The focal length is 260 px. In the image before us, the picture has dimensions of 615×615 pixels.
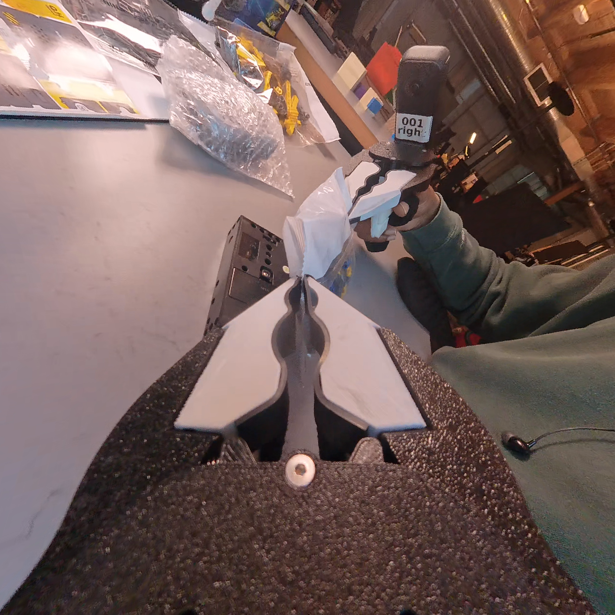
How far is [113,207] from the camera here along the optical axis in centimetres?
16.5

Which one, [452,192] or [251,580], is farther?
[452,192]

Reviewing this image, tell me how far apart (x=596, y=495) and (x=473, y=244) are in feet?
1.107

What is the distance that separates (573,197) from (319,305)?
7353 millimetres

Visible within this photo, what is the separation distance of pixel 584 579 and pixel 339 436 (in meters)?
0.221

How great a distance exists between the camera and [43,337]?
0.377 ft

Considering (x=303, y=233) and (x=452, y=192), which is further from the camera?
(x=452, y=192)

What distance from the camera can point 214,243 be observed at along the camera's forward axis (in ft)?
0.677

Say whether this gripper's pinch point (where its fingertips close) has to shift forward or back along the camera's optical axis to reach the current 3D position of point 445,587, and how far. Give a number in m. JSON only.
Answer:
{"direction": "back", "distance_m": 0.114}

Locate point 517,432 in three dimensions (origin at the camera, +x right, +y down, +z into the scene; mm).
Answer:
(186, 110, 228)

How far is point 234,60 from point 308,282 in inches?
15.85

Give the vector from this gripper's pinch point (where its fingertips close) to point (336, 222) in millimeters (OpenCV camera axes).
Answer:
(19, -41, 16)

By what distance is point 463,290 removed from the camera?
0.433 m

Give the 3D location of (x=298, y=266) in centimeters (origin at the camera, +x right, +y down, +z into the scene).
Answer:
(-0.5, -2.3, 14.7)

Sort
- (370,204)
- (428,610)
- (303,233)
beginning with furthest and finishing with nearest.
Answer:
(370,204) → (303,233) → (428,610)

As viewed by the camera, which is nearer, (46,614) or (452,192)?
(46,614)

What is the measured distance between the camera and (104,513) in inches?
1.94

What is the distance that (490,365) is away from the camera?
287 mm

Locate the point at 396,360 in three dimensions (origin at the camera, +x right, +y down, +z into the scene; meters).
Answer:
(0.029, 0.017, 0.084)

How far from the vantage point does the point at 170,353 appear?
0.147 m

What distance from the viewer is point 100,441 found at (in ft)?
0.366

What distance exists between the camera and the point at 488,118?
4982 millimetres

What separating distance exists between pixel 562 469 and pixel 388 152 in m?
0.331

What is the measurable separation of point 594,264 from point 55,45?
0.586 metres

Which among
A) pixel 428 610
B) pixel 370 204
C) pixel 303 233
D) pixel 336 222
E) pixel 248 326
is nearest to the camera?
pixel 428 610

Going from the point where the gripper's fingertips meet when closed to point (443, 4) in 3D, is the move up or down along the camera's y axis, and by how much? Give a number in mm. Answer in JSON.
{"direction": "up", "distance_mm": 4886}

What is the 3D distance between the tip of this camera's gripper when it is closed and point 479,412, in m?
0.236
